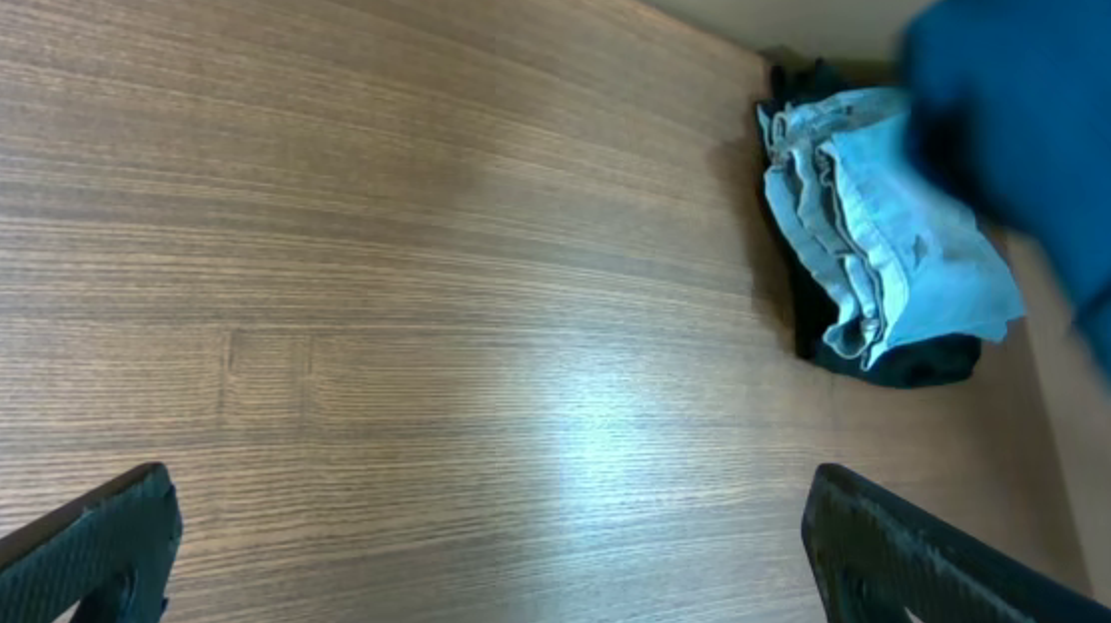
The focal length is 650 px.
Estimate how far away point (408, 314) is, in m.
0.340
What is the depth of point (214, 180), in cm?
30.1
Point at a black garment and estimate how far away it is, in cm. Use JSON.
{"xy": [938, 362], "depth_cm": 58.8}
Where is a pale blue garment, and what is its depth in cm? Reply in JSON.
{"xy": [950, 294], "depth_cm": 53.8}
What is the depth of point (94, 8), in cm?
28.9
